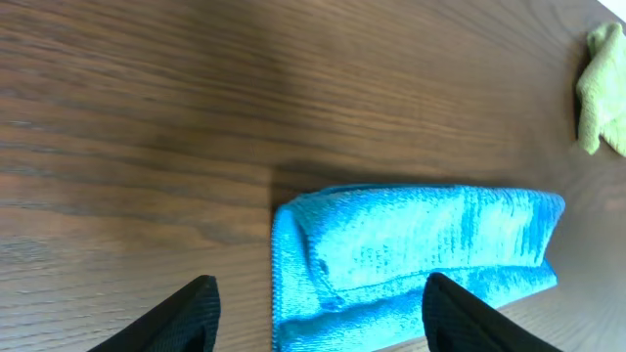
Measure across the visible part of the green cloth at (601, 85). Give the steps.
Physical size: about 17.5 cm
Edge pixels: (601, 25), (601, 135)
Size in pixels = 135 - 25 = 110 px
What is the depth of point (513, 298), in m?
0.286
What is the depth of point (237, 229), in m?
0.181
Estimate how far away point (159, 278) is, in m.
0.158
